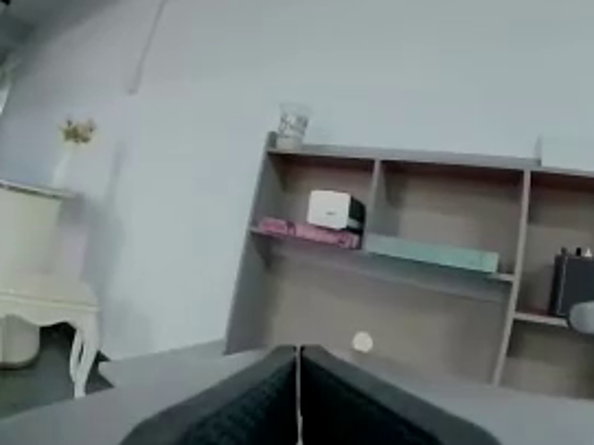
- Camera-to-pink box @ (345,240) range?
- 0.682m
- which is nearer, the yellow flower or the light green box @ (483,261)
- the light green box
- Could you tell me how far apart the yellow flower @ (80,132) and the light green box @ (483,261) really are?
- 1.524m
